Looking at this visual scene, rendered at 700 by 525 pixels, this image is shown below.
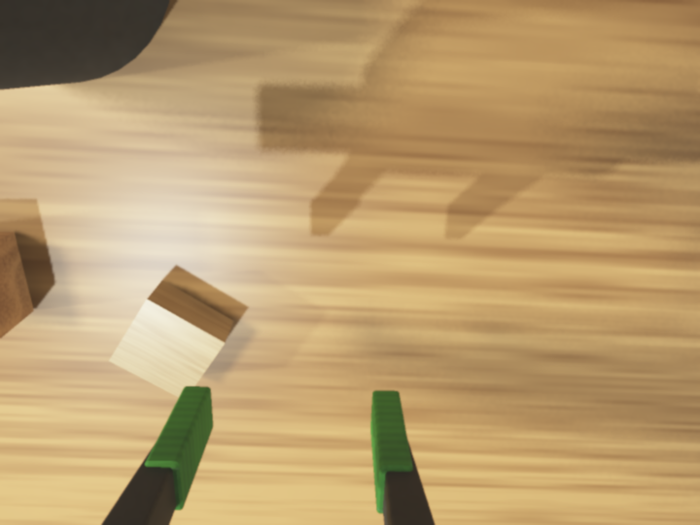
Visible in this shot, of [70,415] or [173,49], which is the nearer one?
[173,49]

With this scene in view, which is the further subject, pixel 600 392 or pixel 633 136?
pixel 600 392

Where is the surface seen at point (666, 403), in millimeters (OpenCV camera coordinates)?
(130, 58, 210)

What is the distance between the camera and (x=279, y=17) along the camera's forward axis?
15.3 centimetres

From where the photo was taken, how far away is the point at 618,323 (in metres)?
0.20

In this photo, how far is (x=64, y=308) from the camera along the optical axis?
188mm

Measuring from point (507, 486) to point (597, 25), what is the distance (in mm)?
184

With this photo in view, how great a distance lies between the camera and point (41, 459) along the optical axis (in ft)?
0.70

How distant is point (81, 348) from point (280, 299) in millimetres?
79

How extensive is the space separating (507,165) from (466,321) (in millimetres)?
60

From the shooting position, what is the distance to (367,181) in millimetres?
173

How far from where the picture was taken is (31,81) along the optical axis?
12.0 cm

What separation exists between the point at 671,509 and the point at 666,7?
21.1 centimetres

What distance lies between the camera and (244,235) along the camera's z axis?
179mm

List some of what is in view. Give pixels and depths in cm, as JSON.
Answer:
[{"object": "block", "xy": [172, 339], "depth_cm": 17.6}]

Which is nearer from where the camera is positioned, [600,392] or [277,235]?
[277,235]

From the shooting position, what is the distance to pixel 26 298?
18.3 cm

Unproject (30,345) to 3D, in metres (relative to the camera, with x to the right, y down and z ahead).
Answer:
(-0.121, 0.032, 0.193)
